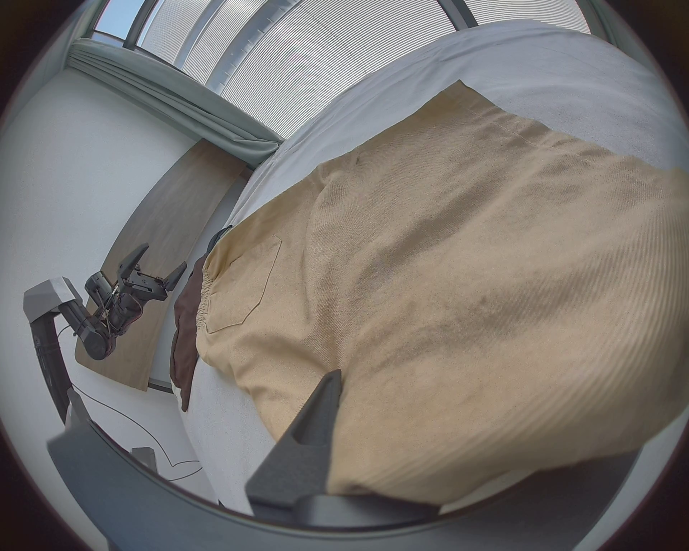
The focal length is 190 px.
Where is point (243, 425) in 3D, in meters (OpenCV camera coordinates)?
(-0.102, 0.152, 0.144)

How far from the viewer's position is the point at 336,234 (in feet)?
0.474

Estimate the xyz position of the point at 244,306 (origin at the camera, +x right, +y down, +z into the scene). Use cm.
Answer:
(-12.1, 3.6, 21.2)

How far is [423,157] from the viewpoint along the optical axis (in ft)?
0.402

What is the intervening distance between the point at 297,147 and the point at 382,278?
0.605 metres

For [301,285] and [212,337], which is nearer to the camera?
[301,285]

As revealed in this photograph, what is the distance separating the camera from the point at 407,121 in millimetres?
140

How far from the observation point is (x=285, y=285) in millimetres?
168

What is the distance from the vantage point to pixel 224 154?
1.025 m

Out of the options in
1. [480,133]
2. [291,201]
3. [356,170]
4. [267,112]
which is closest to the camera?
[480,133]

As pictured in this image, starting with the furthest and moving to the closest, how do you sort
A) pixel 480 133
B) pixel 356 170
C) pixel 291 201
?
pixel 291 201 → pixel 356 170 → pixel 480 133

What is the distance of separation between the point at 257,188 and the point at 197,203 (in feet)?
2.115

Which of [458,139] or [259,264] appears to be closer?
[458,139]

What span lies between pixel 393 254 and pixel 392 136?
0.403 ft

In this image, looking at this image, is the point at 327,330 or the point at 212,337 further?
the point at 212,337

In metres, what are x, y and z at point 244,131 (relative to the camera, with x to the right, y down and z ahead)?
(-0.631, -0.928, 0.912)

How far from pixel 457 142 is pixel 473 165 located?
0.112 feet

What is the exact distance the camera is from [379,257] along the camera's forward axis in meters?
0.134

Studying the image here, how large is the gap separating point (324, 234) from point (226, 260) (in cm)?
23.1

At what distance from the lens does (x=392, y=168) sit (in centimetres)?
14.3

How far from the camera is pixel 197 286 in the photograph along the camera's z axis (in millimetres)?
427

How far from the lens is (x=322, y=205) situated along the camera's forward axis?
0.170 meters

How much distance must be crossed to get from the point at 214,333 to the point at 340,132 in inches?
16.18
